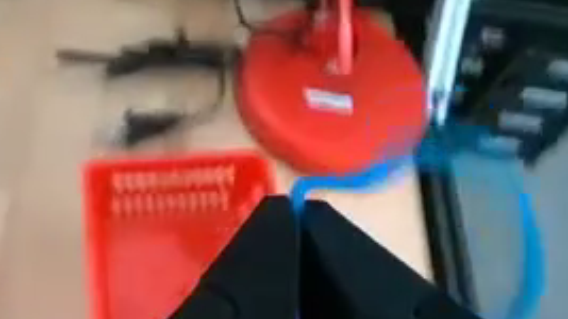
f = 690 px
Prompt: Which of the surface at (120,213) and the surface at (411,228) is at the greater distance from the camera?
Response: The surface at (411,228)

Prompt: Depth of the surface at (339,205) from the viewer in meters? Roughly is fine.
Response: 0.55 m

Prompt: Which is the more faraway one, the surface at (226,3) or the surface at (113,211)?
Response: The surface at (226,3)

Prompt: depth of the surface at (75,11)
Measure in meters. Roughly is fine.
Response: 0.60 m

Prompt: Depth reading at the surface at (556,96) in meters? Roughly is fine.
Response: 0.70 m

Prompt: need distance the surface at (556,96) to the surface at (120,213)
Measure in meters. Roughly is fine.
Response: 0.45 m

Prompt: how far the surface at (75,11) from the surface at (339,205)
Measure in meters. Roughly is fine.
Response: 0.29 m

